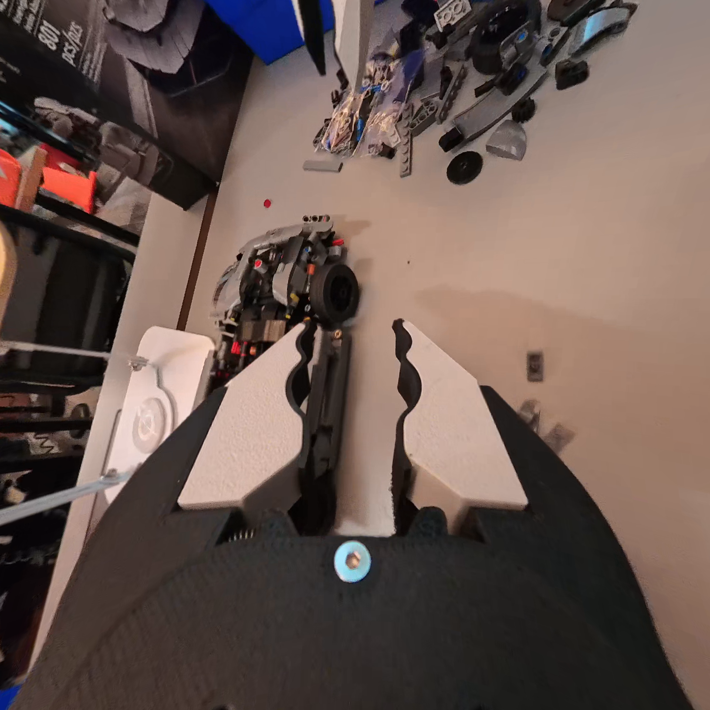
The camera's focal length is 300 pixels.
Q: what's the real distance the point at (128, 691) to the point at (546, 486)
(in centimeters)
A: 7.6 cm
Q: From the point at (310, 366), how far is the point at (63, 212), in centimeters?
A: 191.1 cm
Q: What depth does the camera see the point at (63, 212) at, in centimeters?
A: 139.4 cm
Q: Work out how far the point at (532, 384) is from the camera's viewpoint. (in centimeters)
A: 17.2 cm
Q: How far away does the point at (546, 486) sit from the point where this was shot, in centimeters?
A: 6.5 cm
Q: What's farther from the viewpoint: the point at (128, 691) or the point at (310, 366)?
A: the point at (310, 366)
Q: Estimate how far the point at (228, 281) lies from the point at (532, 384) in the physical scene. (in centimeters)
A: 24.0 cm
